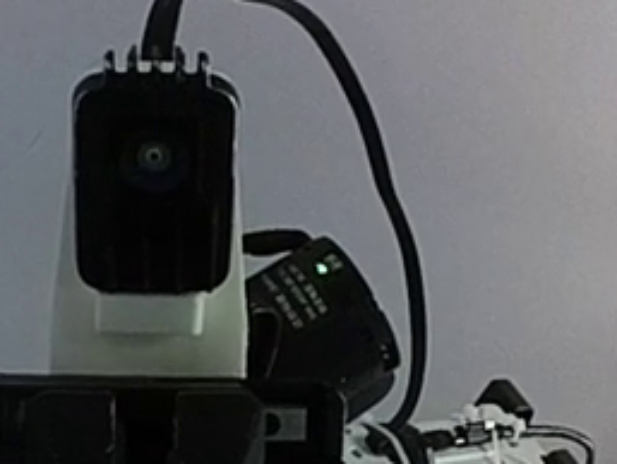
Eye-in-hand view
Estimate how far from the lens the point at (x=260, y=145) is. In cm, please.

The point at (x=260, y=145) sits about 62.8 cm away.

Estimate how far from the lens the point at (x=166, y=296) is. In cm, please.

The point at (x=166, y=296) sits about 19.3 cm away.

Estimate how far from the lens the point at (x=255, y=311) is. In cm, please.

The point at (x=255, y=311) sits about 27.8 cm away.

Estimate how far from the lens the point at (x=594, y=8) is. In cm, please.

The point at (x=594, y=8) sits about 63.6 cm away.

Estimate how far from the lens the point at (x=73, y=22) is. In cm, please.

The point at (x=73, y=22) sits about 59.3 cm away.

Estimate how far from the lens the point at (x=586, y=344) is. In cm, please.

The point at (x=586, y=344) sits about 70.4 cm away.

